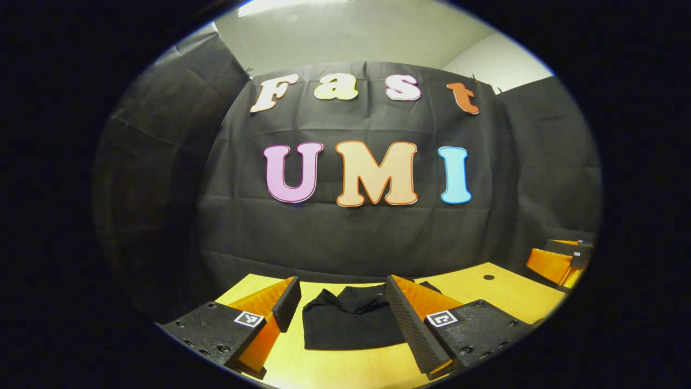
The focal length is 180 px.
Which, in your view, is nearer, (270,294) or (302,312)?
(270,294)

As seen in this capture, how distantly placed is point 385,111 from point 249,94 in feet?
2.810

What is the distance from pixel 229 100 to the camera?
693mm

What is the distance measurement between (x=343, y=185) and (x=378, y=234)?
261 millimetres

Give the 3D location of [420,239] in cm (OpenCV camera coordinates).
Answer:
(30.6, 20.1, 63.3)

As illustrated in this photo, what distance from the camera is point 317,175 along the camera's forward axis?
684 millimetres

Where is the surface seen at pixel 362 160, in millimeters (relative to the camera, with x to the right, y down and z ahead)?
(67, -159, 657)

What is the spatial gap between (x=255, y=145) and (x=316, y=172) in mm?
381

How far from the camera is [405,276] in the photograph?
634 millimetres

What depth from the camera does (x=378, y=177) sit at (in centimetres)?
64.9

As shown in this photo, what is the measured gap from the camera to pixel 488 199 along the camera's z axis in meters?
0.574

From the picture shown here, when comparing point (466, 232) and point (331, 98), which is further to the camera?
point (331, 98)

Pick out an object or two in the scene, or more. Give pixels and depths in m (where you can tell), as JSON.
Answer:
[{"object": "yellow wooden table", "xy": [486, 286]}, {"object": "black garment", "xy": [351, 319], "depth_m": 0.321}]

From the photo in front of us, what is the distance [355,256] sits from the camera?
0.656 m

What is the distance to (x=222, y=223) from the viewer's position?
0.681 metres

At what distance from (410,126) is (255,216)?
82.4 centimetres

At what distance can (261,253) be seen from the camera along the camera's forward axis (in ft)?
2.230

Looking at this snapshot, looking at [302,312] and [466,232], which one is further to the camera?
[466,232]
